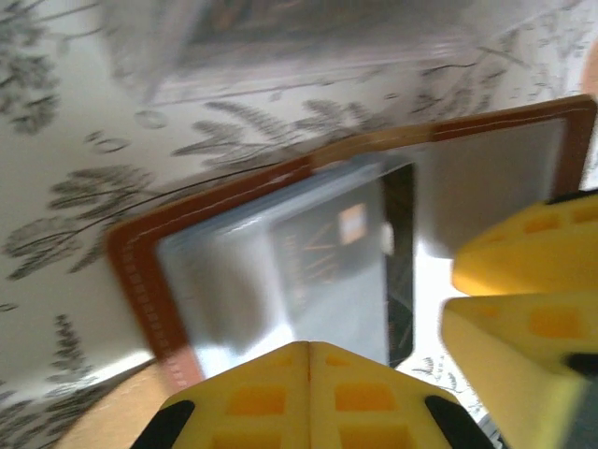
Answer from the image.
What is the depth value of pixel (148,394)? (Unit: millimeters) 99
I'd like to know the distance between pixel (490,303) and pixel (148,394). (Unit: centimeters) 9.4
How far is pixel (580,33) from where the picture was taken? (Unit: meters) 0.181
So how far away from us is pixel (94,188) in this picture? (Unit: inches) 3.0
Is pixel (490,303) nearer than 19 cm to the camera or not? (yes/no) yes
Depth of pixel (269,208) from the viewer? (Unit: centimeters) 9.2
